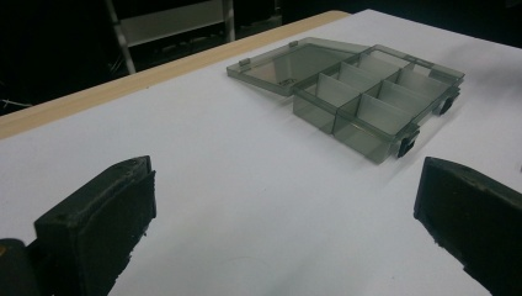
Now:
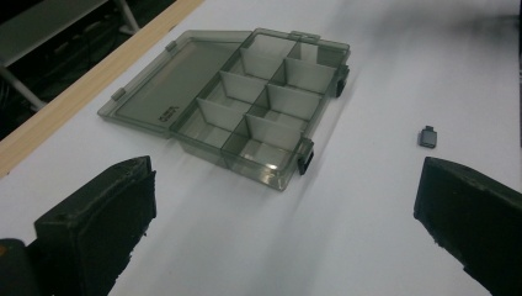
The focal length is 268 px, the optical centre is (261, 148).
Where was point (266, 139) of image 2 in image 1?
[370, 123]
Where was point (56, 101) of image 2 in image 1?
[187, 58]
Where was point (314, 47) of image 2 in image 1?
[427, 70]
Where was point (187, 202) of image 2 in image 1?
[289, 147]
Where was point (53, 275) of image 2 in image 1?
on the gripper
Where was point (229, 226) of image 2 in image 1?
[324, 174]
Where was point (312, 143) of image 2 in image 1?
[417, 132]
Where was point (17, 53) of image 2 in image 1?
[140, 40]
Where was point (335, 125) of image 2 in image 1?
[435, 133]
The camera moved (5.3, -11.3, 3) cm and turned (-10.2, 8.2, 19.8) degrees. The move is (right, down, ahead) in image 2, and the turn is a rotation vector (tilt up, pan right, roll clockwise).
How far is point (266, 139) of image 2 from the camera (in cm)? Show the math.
Same point in image 1: (370, 123)
Lens distortion: small
Corrected for the turn = (370, 123) rotated by (10.2, -8.2, -19.8) degrees = (309, 47)
Shift in y = 47 - 139 = -92 px
Pixels from centre = 47 - 148 = -101 px
Depth = (focal length * move down - pixels from centre * move ahead) / shift = (268 * (-11.3) - (-101) * 3) / (-92) = (-3028.4 - (-303)) / (-92) = -2725.4 / (-92) = 29.6 cm
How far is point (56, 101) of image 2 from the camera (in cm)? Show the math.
Same point in image 1: (187, 58)
Lens distortion: small
Corrected for the turn = (187, 58) rotated by (10.2, -8.2, -19.8) degrees = (98, 37)
Shift in y = 37 - 101 = -64 px
Pixels from centre = 37 - 148 = -111 px
Depth = (focal length * move down - pixels from centre * move ahead) / shift = (268 * (-11.3) - (-111) * 3) / (-64) = (-3028.4 - (-333)) / (-64) = -2695.4 / (-64) = 42.1 cm
